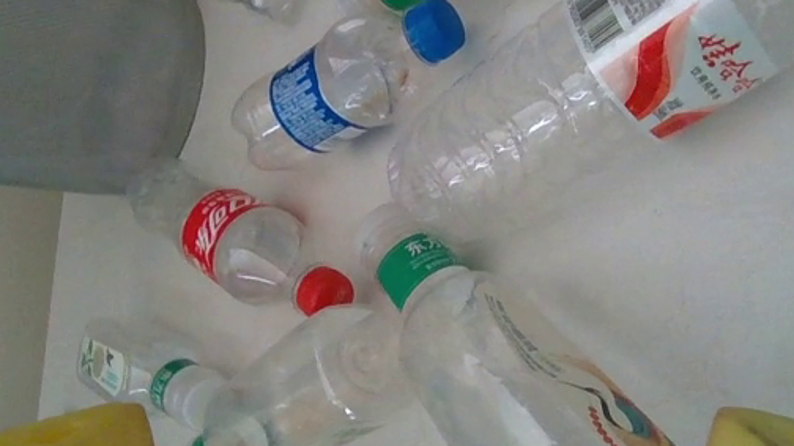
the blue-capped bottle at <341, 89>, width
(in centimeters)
Looks like 5.7 cm.
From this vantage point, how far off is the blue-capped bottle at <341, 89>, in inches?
I'd estimate 13.1 in.
